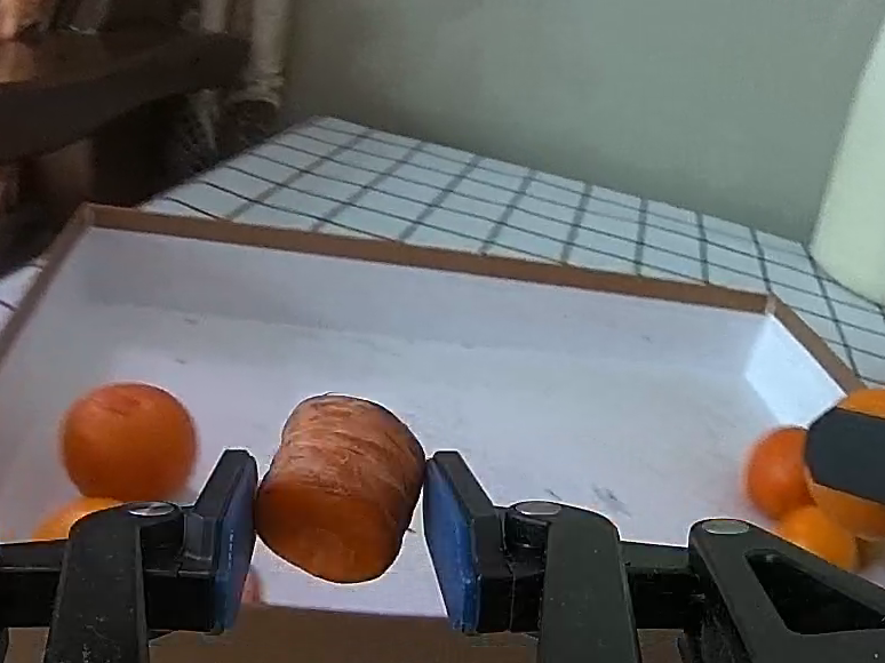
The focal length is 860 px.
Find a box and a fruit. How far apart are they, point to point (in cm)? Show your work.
Box: at (626, 397), depth ≈ 36.0 cm
Fruit: at (124, 438), depth ≈ 24.1 cm
Offset across the image ≈ 18.9 cm
Depth offset = 36.0 - 24.1 = 11.9 cm
Distance = √(offset across the image² + depth offset²) = √(18.9² + 11.9²) = 22.3 cm
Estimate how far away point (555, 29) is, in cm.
68.3
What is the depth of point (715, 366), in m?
0.387
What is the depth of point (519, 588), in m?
0.096
